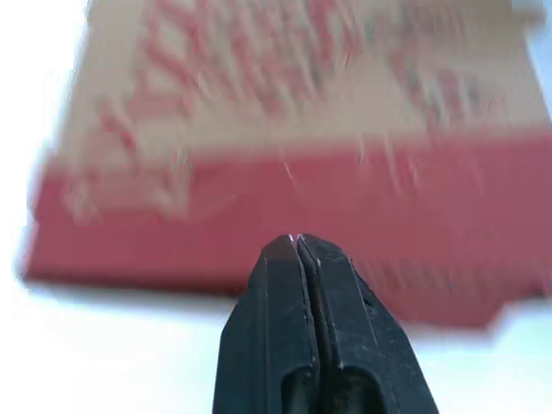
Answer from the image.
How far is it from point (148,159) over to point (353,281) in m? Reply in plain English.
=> ~0.105m
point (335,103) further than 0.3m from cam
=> no
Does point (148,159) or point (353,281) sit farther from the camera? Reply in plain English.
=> point (148,159)
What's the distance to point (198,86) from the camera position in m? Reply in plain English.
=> Its depth is about 0.162m.
